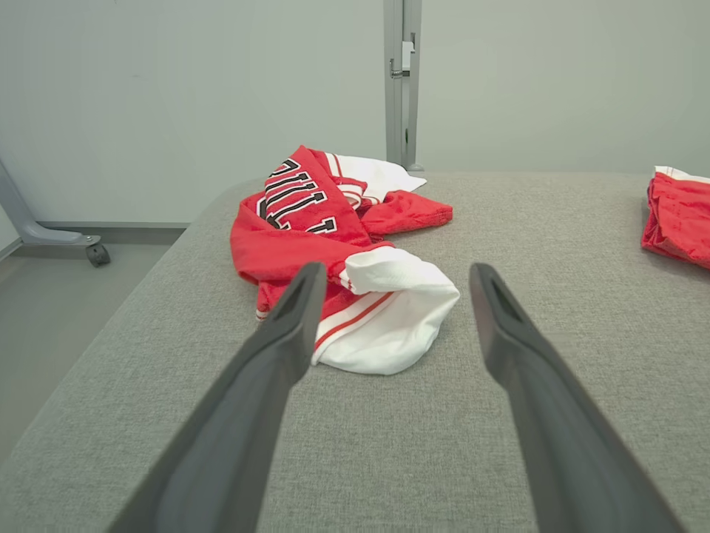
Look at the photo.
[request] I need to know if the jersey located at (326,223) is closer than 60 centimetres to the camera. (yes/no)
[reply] yes
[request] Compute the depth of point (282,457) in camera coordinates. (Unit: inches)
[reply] approx. 7.9 inches
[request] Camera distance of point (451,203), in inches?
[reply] approx. 14.6 inches
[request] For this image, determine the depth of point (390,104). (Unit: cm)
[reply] approx. 67.8 centimetres
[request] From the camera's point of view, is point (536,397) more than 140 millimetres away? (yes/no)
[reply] no
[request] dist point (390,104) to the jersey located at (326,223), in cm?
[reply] approx. 46.9 centimetres
